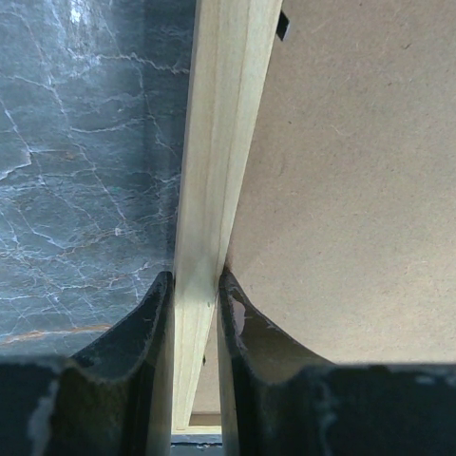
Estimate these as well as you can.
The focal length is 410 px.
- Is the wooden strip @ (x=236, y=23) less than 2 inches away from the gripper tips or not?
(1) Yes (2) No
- (2)
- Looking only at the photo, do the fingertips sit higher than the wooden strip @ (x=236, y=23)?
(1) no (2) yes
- (1)
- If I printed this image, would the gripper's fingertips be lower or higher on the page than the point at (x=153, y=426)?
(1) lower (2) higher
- (2)
